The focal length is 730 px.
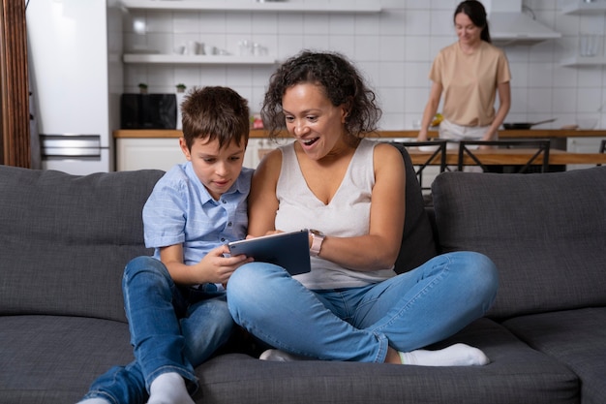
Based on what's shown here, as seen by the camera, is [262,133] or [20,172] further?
[262,133]

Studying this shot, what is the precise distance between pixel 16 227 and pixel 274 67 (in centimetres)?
370

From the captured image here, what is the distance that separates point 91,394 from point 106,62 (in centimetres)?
384

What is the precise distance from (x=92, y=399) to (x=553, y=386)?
3.18 ft

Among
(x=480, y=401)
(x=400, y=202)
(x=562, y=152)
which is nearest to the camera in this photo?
(x=480, y=401)

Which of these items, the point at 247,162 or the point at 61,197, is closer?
the point at 61,197

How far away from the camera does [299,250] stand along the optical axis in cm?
169

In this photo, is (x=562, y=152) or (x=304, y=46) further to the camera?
(x=304, y=46)

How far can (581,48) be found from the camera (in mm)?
5676

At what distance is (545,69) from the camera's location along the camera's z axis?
5727 millimetres

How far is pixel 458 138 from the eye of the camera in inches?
183

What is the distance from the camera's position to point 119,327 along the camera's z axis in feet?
6.23

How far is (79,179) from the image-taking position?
7.14 feet

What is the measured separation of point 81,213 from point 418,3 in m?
4.12

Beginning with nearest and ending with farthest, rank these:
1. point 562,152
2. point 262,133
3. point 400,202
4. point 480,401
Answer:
point 480,401 < point 400,202 < point 562,152 < point 262,133

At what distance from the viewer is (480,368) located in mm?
1595

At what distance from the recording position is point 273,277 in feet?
5.37

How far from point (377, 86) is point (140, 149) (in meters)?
1.89

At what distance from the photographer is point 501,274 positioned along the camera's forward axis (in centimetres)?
212

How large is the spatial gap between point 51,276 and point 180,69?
12.1ft

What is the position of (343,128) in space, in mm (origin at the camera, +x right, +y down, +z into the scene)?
(112, -205, 2025)

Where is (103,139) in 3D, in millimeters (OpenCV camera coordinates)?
(-1365, -423, 4965)

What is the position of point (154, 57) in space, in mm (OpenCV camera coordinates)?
(-1072, -1041, 5246)
